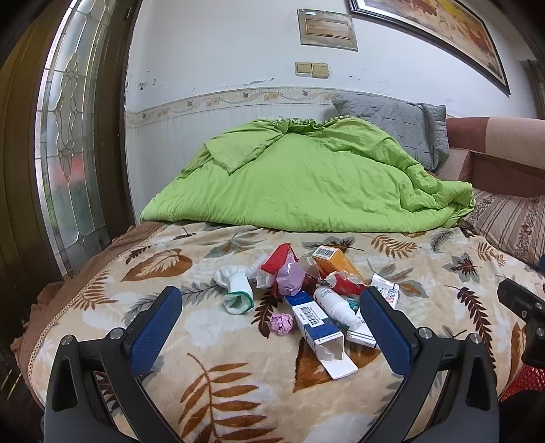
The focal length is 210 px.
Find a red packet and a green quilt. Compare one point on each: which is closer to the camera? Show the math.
Red packet: at (278, 260), depth ≈ 29.3 cm
Green quilt: at (307, 184), depth ≈ 68.2 cm
Compare the depths: 29.3 < 68.2
Closer: red packet
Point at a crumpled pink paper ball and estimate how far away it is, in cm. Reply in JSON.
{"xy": [282, 323], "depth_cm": 25.0}
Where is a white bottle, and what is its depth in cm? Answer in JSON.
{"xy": [336, 307], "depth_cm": 25.0}
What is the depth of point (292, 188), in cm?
66.5
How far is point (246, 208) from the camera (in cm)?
63.5
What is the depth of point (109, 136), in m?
0.75
